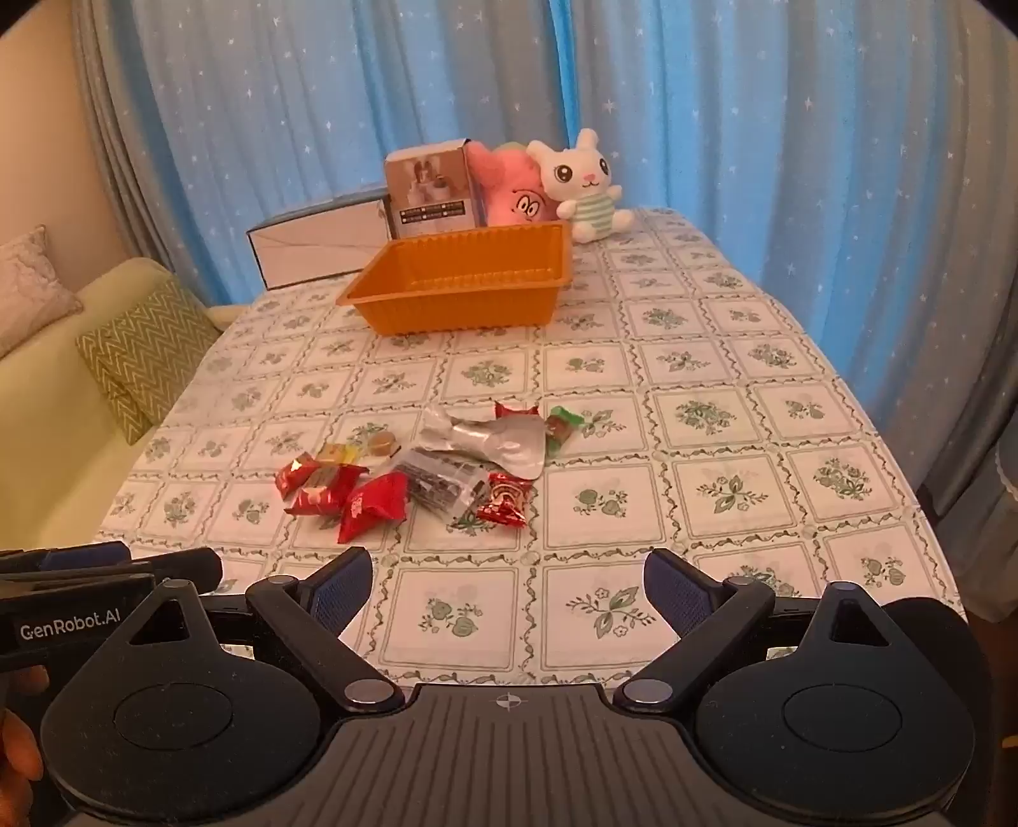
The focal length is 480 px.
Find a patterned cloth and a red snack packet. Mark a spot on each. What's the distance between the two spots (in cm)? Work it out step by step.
Patterned cloth: pixel (723, 443), depth ≈ 36.9 cm
Red snack packet: pixel (380, 500), depth ≈ 33.5 cm
Difference in the image plane ≈ 27.4 cm
Depth difference = 36.9 - 33.5 = 3.4 cm
Total distance = √(difference in the image plane² + depth difference²) = √(27.4² + 3.4²) = 27.6 cm
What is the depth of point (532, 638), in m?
0.275
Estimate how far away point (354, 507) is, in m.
0.340
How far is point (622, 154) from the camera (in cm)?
79.2
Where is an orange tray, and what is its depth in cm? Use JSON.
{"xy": [514, 285], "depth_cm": 48.0}
